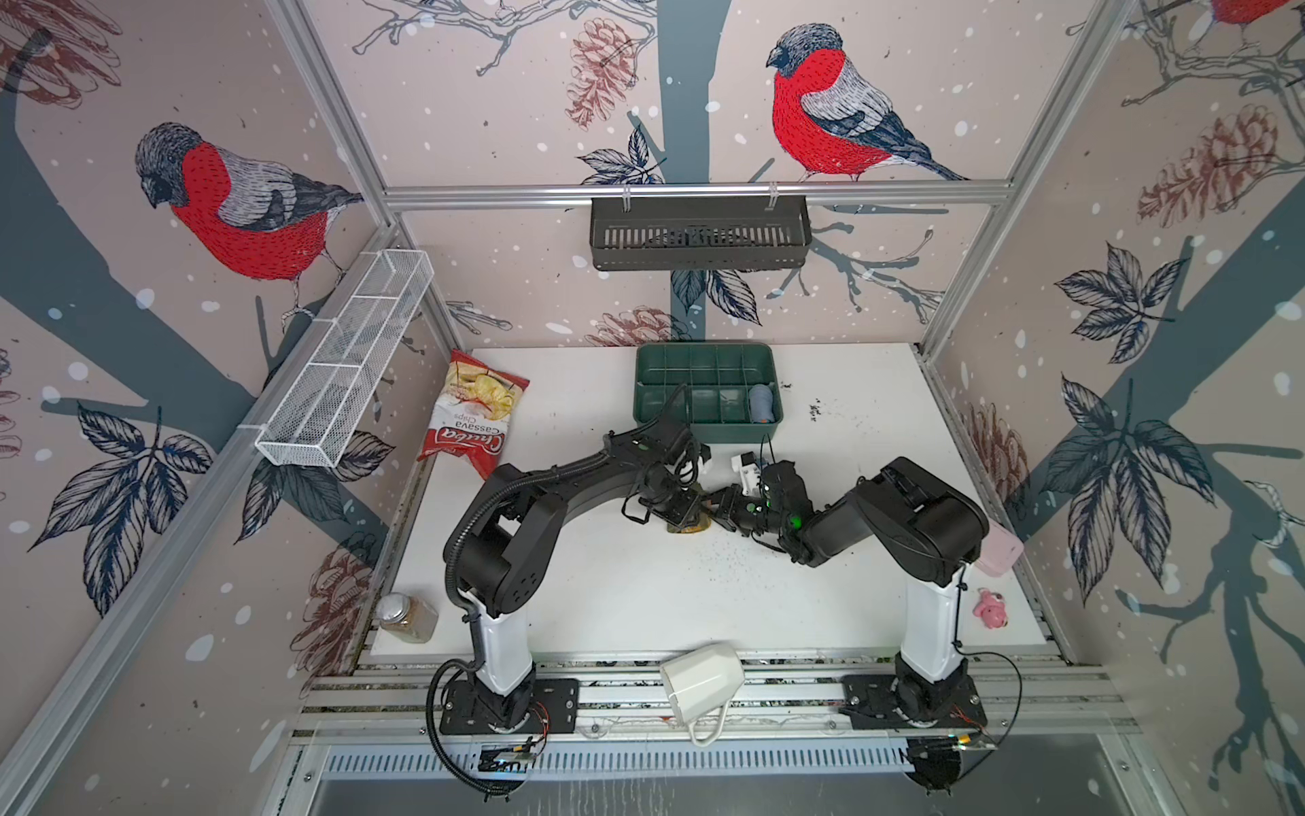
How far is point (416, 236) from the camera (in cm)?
102.2
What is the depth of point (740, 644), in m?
0.803
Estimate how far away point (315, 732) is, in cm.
72.8
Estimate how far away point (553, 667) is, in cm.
80.1
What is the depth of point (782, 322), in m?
1.211
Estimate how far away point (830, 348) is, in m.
1.250
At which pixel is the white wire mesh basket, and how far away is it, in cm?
(310, 422), 70.6 cm
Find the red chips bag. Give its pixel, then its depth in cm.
(477, 400), 105.3 cm
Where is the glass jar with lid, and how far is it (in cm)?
(412, 620), 76.2 cm
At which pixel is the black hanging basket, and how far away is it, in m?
(626, 236), 0.947 m
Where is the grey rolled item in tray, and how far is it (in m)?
(760, 398), 1.040 m
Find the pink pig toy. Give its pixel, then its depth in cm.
(990, 607), 81.9 cm
